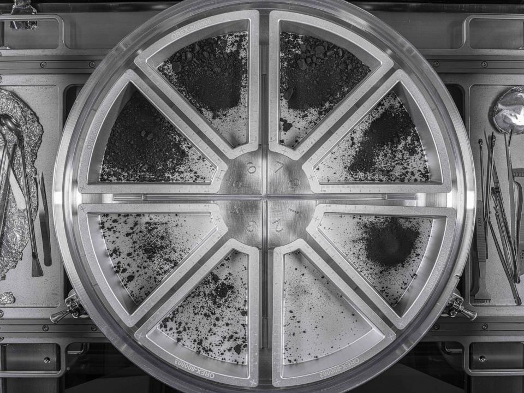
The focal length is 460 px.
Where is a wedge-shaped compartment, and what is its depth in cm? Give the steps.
Pixel: (315, 77)
Edge pixels: (284, 154), (337, 25)
Apparent size = √((337 - 284)² + (154 - 25)²) = 139 px
True size ≈ 13.0 cm
Depth = focal length × true size / apparent size = 460 × 13.0 / 139 = 43.0 cm
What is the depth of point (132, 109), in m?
0.419
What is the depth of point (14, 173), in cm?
44.9
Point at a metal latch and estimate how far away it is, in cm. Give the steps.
Pixel: (70, 309)
Edge pixels: (51, 321), (79, 302)
Apparent size = √((79 - 51)² + (321 - 302)²) = 34 px
True size ≈ 3.2 cm
Depth = focal length × true size / apparent size = 460 × 3.2 / 34 = 43.3 cm
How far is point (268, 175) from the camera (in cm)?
41.3
